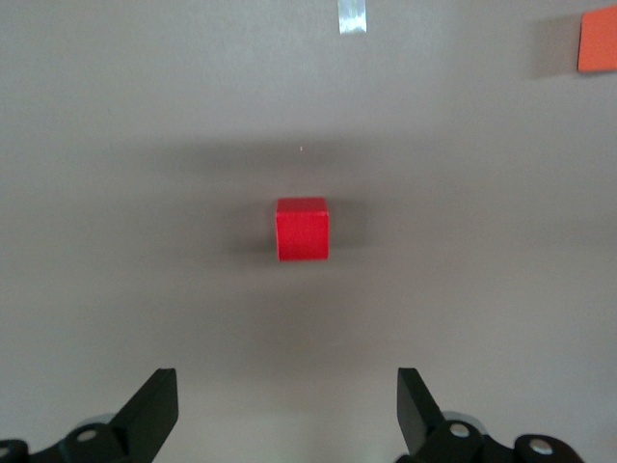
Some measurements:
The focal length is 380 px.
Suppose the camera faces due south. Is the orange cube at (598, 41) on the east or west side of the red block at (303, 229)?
west
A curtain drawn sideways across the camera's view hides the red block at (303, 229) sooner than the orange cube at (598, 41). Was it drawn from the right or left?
left
